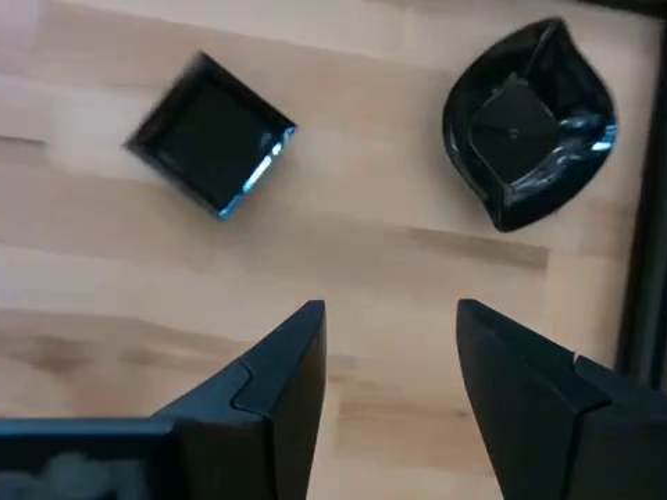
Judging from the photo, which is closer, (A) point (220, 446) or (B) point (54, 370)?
(A) point (220, 446)

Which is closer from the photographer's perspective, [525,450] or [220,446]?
[220,446]

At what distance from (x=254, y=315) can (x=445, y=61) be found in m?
0.17

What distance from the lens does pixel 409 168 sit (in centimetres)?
24.3

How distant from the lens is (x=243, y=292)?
0.804 ft

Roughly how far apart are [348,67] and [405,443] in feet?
0.68

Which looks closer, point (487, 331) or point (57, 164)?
point (487, 331)

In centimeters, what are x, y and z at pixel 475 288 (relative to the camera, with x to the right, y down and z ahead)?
(7.8, 2.1, 24.3)

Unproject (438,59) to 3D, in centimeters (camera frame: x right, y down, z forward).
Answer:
(5.7, -10.4, 24.3)

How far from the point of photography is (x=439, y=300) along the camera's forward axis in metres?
0.24

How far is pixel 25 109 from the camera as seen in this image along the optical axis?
0.24 metres

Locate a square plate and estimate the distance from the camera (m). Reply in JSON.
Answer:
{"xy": [213, 135], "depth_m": 0.234}

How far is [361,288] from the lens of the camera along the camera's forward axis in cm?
24.4

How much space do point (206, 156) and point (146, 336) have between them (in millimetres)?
101

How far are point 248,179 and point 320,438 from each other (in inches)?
5.59

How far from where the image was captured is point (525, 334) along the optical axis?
0.08m

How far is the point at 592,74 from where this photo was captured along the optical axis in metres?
0.22

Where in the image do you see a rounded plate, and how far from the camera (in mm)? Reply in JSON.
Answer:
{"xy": [530, 118], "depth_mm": 225}

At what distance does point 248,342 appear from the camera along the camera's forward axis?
245 millimetres
